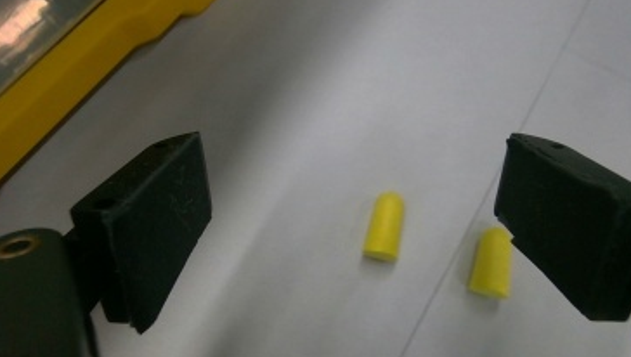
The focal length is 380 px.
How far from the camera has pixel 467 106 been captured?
160 millimetres

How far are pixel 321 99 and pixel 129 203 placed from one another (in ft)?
0.34

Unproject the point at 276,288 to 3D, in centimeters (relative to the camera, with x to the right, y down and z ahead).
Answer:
(-1.4, 3.9, 13.3)

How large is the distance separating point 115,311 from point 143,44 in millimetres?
135

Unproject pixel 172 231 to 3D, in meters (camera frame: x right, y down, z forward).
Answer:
(-0.032, 0.012, 0.086)

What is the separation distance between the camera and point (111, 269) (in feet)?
0.23

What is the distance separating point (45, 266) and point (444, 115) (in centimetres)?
14.4

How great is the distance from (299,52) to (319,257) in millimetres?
91

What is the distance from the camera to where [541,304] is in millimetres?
130

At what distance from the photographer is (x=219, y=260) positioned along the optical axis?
136 millimetres

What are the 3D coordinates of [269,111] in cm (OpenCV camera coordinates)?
(-1.9, -2.8, 15.8)

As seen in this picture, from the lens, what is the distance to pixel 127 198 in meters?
0.07

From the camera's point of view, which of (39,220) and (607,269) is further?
(39,220)

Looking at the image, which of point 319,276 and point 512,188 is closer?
point 512,188

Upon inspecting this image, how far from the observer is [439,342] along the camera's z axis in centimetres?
12.6

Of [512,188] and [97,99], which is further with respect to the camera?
[97,99]

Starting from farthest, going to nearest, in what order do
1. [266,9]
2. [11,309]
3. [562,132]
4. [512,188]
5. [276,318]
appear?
1. [266,9]
2. [562,132]
3. [276,318]
4. [512,188]
5. [11,309]

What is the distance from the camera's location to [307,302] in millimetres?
131

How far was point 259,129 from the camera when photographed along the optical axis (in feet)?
0.51

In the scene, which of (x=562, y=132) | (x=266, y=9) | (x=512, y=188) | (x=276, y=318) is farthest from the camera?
(x=266, y=9)

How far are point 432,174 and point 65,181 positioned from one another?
0.469 feet

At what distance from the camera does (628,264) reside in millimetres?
67

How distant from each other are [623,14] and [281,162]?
0.594 ft
